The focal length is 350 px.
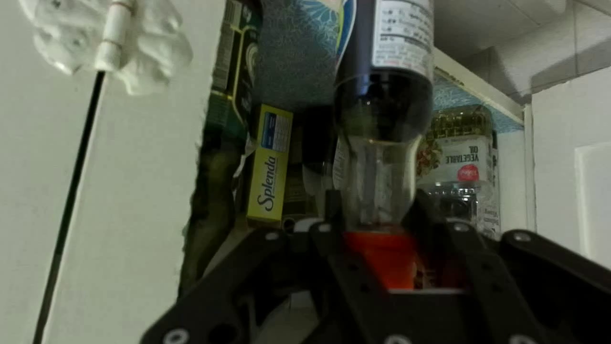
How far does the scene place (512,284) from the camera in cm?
9.1

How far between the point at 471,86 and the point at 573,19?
0.662ft

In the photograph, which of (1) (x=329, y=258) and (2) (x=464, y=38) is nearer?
(1) (x=329, y=258)

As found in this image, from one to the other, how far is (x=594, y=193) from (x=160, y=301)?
39.7 cm

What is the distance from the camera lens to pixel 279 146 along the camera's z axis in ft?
1.488

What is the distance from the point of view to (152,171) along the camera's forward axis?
0.152 metres

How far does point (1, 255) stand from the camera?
0.117 meters

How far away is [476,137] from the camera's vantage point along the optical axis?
392mm

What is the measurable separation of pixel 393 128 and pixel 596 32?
0.442m

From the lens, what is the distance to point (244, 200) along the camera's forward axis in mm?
434

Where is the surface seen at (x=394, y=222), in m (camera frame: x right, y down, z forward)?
(0.036, 0.021, 0.148)

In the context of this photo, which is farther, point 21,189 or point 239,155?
point 239,155

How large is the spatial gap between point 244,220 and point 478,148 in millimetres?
283

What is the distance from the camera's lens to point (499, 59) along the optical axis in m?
0.487

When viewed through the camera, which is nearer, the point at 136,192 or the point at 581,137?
the point at 136,192

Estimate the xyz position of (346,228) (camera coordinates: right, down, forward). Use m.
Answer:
(0.016, 0.024, 0.150)

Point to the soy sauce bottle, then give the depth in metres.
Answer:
[382, 102], 0.147 metres

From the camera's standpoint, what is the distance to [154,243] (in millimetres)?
150
